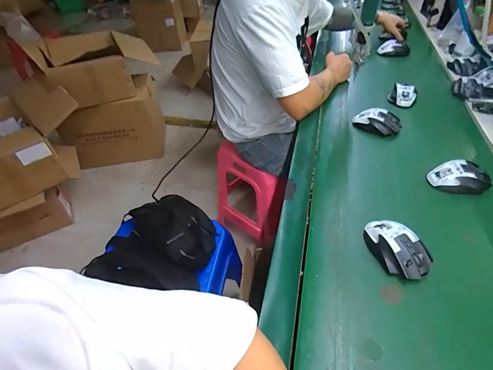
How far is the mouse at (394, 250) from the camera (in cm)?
48.4
